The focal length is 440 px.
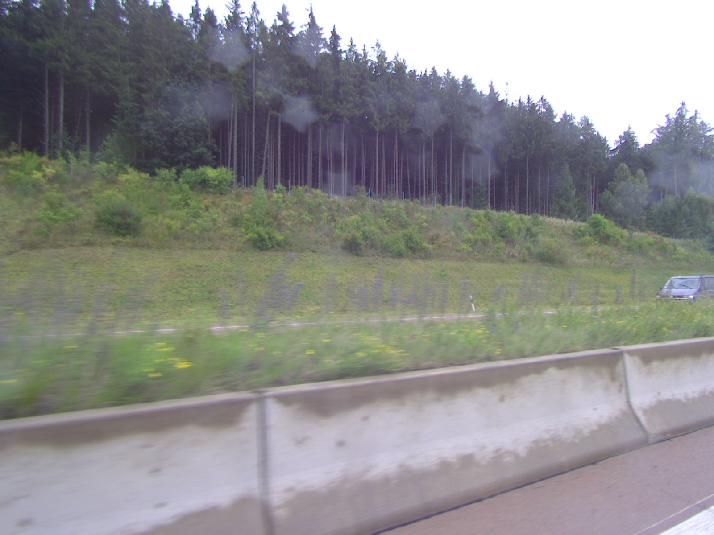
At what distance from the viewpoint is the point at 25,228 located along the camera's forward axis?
88.6 feet

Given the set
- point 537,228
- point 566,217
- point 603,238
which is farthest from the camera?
point 566,217

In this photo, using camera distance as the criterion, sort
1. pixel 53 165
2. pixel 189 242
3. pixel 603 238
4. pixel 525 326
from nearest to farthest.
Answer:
pixel 525 326
pixel 189 242
pixel 53 165
pixel 603 238

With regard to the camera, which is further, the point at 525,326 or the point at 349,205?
the point at 349,205

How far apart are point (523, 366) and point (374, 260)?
107 ft

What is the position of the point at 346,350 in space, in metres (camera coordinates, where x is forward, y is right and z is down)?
(3.19, -0.08, 0.58)

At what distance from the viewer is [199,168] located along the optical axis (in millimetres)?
41088

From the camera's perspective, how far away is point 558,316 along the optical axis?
561cm

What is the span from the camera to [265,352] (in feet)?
9.83

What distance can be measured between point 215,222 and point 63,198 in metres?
9.85

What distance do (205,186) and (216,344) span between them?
40.6 metres

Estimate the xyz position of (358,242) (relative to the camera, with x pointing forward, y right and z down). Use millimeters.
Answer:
(37219, 142, -2011)

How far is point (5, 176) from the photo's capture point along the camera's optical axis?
1289 inches

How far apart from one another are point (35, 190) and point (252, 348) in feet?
124

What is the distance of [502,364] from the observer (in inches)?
135

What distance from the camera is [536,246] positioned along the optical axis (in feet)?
156

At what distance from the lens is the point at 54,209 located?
96.0ft

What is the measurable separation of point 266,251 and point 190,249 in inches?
206

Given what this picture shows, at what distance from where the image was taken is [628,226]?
67512mm

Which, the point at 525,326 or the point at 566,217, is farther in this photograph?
the point at 566,217

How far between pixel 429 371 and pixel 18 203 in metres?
35.5

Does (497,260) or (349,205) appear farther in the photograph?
(349,205)

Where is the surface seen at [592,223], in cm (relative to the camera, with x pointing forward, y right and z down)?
(6381, 3465, -619)
